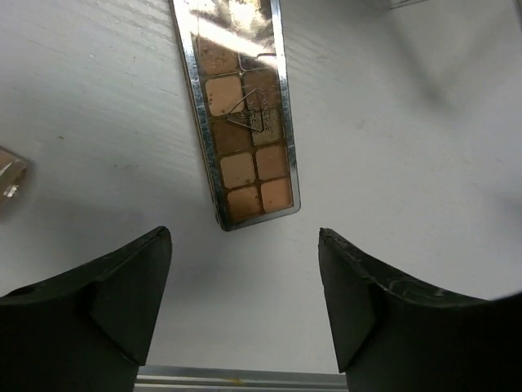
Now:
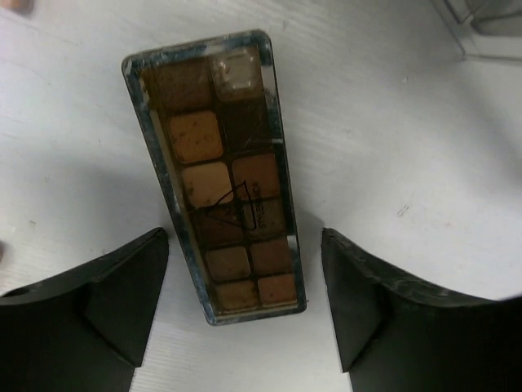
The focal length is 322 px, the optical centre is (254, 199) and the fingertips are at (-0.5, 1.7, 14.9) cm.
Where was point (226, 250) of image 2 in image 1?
[236, 157]
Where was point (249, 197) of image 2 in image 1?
[258, 105]
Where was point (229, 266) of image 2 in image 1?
[238, 175]
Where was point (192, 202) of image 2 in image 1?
[211, 110]
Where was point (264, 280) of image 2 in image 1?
[266, 186]
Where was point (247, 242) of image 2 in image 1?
[253, 149]
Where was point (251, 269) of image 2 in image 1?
[256, 176]
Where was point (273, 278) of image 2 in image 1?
[273, 184]
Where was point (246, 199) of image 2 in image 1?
[255, 108]
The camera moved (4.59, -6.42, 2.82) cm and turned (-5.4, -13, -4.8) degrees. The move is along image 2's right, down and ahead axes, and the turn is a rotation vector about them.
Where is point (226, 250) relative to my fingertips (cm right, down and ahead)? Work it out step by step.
Match in image 1: (236, 157)
Lens distortion: small
With the camera's turn undone = (236, 157) rotated by (5.4, 13, 4.8) degrees = (315, 126)
Shift in y = 126 - 250 = -124 px
Pixels from centre = 126 - 199 = -73 px
Depth = (focal length * move down - pixels from centre * move ahead) / shift = (322 * (-6.42) - (-73) * 2.82) / (-124) = (-2067.24 - (-205.86)) / (-124) = -1861.38 / (-124) = 15.0 cm
Right of the camera = (x - centre x) * depth / focal length = (226 - 254) * 15.0 / 322 = -1.3 cm
Down from the camera = (y - centre y) * depth / focal length = (250 - 199) * 15.0 / 322 = 2.4 cm
Offset = (right, down, depth) - fingertips = (-1.3, 2.4, 15.0) - (-0.5, 1.7, 14.9) = (-0.8, 0.7, 0.1) cm
Between the fingers? yes
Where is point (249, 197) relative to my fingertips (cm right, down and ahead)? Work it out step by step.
Match in image 1: (258, 105)
Lens distortion: small
With the camera's turn undone = (258, 105) rotated by (5.4, 13, 4.8) degrees = (344, 71)
Shift in y = 71 - 197 = -126 px
Pixels from centre = 71 - 199 = -128 px
Depth = (focal length * move down - pixels from centre * move ahead) / shift = (322 * (-6.42) - (-128) * 2.82) / (-126) = (-2067.24 - (-360.96)) / (-126) = -1706.28 / (-126) = 13.5 cm
Right of the camera = (x - centre x) * depth / focal length = (249 - 254) * 13.5 / 322 = -0.2 cm
Down from the camera = (y - centre y) * depth / focal length = (197 - 199) * 13.5 / 322 = -0.1 cm
Offset = (right, down, depth) - fingertips = (-0.2, -0.1, 13.5) - (-0.5, 1.7, 14.9) = (0.3, -1.8, -1.4) cm
Between the fingers? no
